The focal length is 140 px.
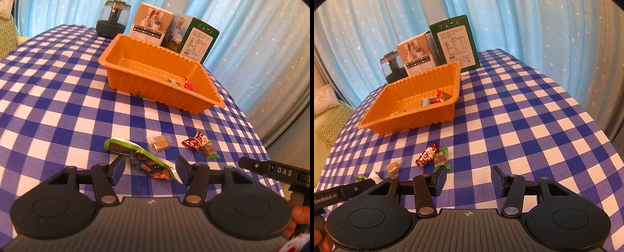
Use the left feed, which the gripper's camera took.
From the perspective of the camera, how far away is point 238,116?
0.45 metres

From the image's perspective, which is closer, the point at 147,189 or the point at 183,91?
the point at 147,189

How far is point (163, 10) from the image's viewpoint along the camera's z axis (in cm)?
43.6

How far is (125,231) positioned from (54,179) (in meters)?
0.06

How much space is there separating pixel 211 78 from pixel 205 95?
31.2cm

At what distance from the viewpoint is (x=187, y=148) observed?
249 millimetres

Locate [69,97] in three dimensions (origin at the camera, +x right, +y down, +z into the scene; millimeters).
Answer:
(-143, -43, 222)

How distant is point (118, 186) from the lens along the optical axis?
0.16 m

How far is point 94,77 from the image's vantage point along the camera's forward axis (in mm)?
286

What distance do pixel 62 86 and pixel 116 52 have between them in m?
0.15

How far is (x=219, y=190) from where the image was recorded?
0.21 m

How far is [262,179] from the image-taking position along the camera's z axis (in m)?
0.27

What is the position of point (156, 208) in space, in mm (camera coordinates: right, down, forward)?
(2, 37, 54)

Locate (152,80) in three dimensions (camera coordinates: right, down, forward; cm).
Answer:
(0.1, -7.5, 25.0)

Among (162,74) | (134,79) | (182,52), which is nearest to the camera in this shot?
(134,79)

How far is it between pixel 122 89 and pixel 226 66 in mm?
794

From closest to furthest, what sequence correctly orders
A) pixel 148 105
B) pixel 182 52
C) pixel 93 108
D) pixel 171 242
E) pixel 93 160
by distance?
1. pixel 171 242
2. pixel 93 160
3. pixel 93 108
4. pixel 148 105
5. pixel 182 52

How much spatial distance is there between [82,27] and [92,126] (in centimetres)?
60.3

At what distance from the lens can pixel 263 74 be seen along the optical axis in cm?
74.6

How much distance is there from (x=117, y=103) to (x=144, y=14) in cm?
39.6

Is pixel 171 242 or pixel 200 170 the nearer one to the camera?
pixel 171 242

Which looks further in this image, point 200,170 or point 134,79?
point 134,79

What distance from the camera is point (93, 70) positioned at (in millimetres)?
302
